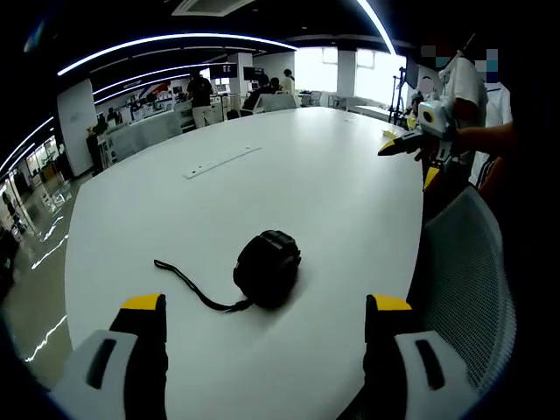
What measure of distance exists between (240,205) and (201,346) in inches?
11.11

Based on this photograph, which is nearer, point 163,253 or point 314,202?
point 163,253

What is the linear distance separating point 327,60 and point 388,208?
620.6cm

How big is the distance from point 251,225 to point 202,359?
241 millimetres

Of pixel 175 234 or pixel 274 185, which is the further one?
pixel 274 185

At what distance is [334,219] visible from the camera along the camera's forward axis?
0.352 meters

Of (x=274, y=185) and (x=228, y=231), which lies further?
(x=274, y=185)

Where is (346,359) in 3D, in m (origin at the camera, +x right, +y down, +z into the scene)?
(0.084, 0.175, 0.157)

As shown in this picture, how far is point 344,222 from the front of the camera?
343 mm

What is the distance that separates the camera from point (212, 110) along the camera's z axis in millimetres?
2619

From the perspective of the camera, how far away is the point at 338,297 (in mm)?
226

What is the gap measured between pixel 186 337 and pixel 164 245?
0.585ft

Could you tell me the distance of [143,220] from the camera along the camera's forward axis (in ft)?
1.134

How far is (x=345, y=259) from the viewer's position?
0.277 metres

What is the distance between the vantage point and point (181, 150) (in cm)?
70.2

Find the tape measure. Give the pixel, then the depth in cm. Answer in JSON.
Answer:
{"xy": [269, 269], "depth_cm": 18.5}

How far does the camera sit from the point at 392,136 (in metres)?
0.896

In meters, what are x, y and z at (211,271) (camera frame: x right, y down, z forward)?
(-0.097, 0.090, 0.260)
